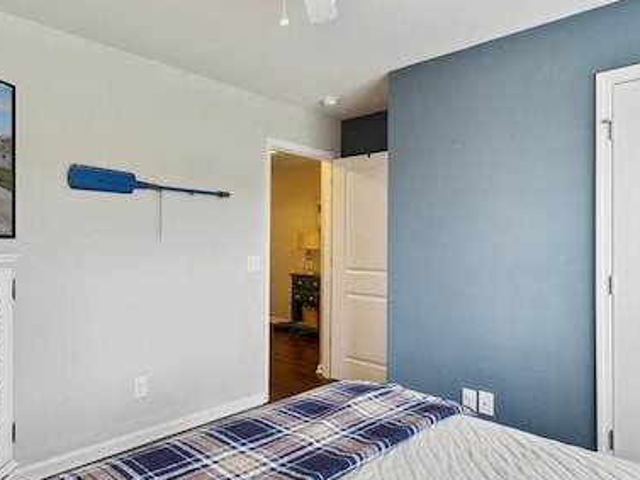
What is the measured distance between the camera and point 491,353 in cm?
266

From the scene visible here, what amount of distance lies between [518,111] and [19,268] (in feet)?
9.05

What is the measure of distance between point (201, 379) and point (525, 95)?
269 cm

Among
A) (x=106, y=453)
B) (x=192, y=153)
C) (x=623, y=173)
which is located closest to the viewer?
(x=623, y=173)

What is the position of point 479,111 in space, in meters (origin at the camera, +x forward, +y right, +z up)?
(2.72, 0.92, 0.75)

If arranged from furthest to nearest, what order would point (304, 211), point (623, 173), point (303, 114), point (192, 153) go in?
point (304, 211), point (303, 114), point (192, 153), point (623, 173)

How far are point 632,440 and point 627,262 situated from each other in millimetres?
822

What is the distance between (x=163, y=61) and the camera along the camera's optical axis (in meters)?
2.91

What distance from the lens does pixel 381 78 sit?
323 cm

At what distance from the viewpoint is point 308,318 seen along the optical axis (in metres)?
6.34

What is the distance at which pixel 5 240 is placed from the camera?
2241 millimetres

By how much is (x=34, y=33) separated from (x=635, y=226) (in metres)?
3.11

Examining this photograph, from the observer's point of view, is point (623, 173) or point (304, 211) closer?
point (623, 173)

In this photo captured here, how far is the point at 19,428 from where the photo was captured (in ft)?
7.53

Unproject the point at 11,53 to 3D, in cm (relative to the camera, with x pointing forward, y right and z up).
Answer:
(227, -156, 94)

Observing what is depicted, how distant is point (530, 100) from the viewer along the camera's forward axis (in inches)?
99.8

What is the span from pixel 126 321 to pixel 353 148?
2.45 meters

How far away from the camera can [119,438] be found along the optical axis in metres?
2.73

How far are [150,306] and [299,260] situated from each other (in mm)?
4139

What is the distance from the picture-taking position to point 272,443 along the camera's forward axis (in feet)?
4.64

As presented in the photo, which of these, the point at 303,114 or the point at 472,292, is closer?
the point at 472,292

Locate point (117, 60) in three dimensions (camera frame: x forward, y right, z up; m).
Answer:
(2.72, -1.21, 1.08)

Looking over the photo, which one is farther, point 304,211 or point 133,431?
point 304,211
